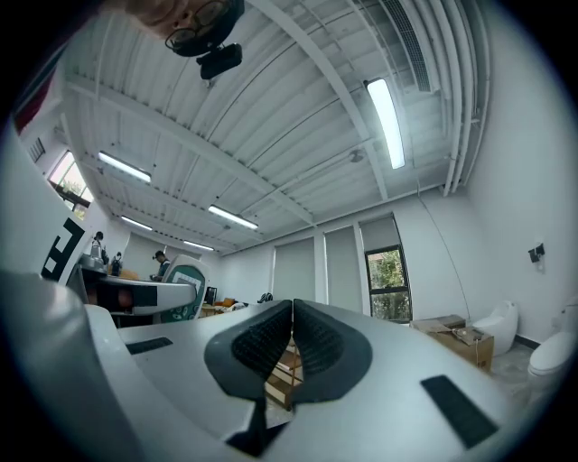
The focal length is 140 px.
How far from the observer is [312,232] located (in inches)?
157.67

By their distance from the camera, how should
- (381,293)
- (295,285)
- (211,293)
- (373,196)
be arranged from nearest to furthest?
1. (381,293)
2. (373,196)
3. (295,285)
4. (211,293)

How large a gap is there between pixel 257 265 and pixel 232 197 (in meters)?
2.94

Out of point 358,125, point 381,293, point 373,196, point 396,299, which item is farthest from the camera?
point 373,196

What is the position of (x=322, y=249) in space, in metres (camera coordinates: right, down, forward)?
(0.846, 0.437, 3.616)

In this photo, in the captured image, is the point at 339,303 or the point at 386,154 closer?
the point at 386,154

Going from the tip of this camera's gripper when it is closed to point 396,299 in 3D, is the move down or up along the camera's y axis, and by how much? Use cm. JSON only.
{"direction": "down", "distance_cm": 130.7}

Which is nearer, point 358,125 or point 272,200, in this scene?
point 358,125

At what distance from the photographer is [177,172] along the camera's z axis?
7.154ft

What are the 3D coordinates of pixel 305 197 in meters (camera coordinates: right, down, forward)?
(0.319, -0.824, 3.011)

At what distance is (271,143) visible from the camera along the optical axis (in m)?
1.84

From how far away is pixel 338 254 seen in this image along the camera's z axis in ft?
11.15

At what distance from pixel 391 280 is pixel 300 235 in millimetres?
2792

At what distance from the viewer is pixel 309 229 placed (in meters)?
4.14

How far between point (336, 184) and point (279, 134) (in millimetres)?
1474

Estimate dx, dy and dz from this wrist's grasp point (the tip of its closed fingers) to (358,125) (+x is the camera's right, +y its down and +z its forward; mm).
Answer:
(830, -1372, 1199)

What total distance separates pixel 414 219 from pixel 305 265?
9.711ft

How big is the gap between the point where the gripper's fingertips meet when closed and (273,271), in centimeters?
471.0

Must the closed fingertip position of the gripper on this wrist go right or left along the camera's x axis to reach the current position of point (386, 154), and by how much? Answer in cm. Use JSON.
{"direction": "right", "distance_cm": 160.6}

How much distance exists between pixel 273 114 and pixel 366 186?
2214 mm

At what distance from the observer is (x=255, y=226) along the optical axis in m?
3.56

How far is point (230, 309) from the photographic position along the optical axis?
4116 millimetres

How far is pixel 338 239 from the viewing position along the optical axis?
3.52 metres

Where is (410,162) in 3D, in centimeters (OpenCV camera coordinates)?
(217.7, -129.7, 185.0)

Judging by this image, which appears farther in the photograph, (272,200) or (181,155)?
(272,200)

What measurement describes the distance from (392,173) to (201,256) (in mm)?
7511

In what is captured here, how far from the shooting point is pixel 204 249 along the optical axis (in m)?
5.81
